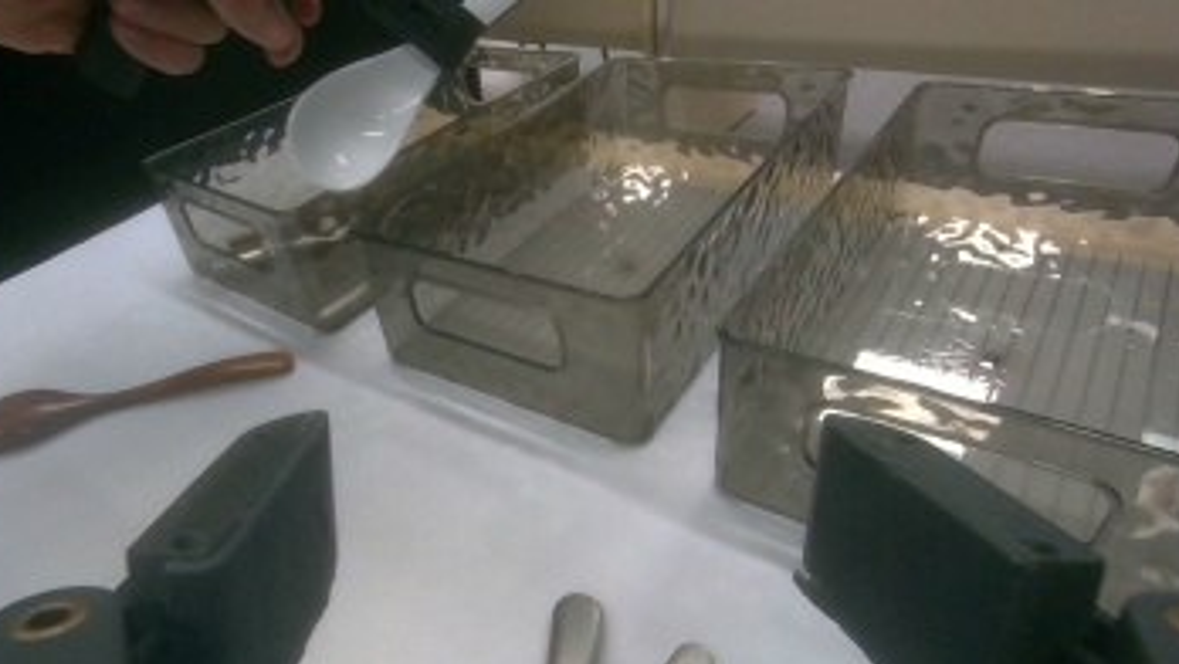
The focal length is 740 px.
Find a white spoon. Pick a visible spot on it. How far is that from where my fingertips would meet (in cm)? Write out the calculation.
Where the fingertips would meet: at (562, 450), depth ~ 11.2 cm
White spoon: at (354, 113), depth ~ 30.6 cm
Ahead = object depth - fingertip depth = 30.6 - 11.2 = 19.4 cm
Right of the fingertips ~ -7.1 cm
Down from the fingertips ~ -12.9 cm
Total distance = sqrt(ahead**2 + right**2 + down**2) = sqrt(19.4**2 + (-7.1)**2 + (-12.9)**2) = 24.4 cm
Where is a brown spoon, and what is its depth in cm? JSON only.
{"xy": [32, 415], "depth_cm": 38.1}
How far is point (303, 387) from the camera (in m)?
0.384
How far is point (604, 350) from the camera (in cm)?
29.0
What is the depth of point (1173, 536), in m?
0.193
